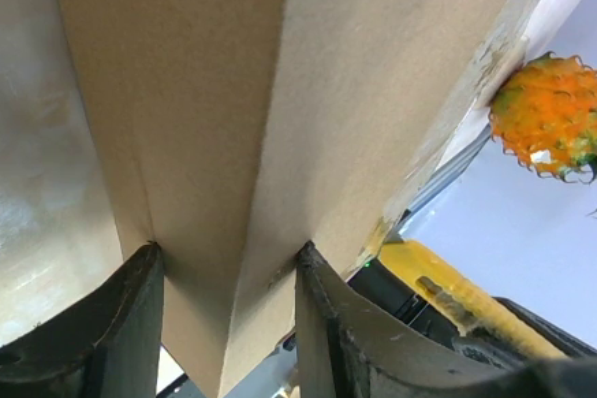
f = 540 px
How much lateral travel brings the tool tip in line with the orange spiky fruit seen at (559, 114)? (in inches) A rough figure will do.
11 inches to the right

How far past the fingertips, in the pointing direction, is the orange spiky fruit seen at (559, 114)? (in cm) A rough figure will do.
~27 centimeters

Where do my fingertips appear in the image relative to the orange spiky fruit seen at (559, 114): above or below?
below

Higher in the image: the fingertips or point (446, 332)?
the fingertips

